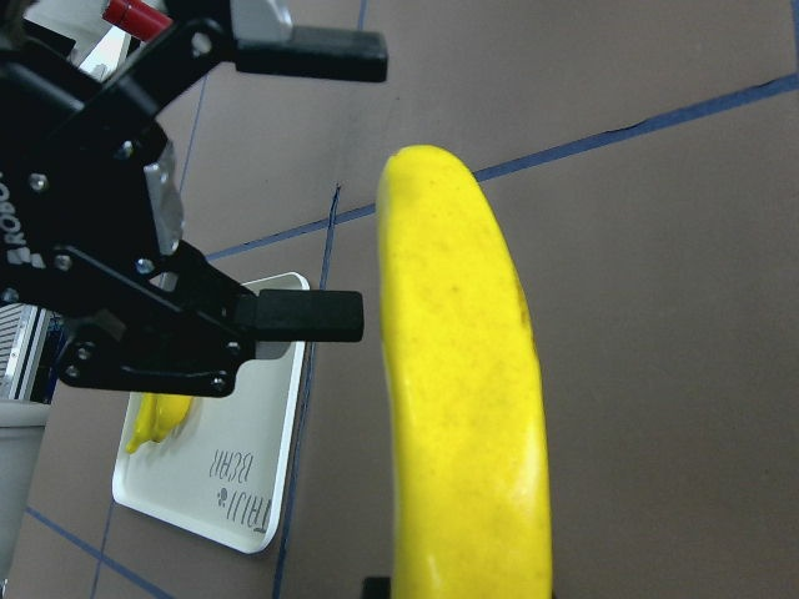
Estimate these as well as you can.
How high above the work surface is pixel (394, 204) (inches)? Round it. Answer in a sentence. It's 9 inches up.
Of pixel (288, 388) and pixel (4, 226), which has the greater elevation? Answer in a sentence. It's pixel (4, 226).
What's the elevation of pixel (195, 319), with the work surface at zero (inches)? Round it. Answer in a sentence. It's 10 inches up.
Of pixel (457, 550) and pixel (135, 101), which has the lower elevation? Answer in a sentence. Pixel (457, 550) is lower.
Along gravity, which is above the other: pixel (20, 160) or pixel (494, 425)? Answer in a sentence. Pixel (20, 160) is higher.
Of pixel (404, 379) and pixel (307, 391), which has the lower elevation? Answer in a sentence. It's pixel (307, 391).
